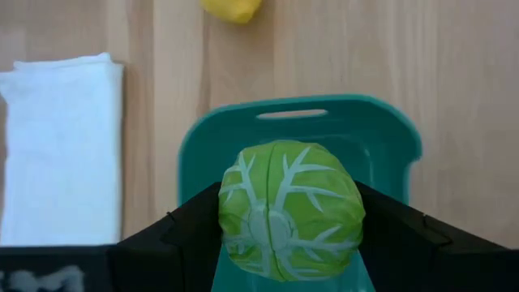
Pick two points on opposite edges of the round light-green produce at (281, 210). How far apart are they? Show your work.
Physical size ≈ 4.5 cm
Edge pixels: (219, 210), (363, 210)
Apparent size = 363 - 219 = 144 px
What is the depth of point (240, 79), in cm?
17.8
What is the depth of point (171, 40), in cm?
19.3
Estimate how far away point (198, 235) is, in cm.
6.9
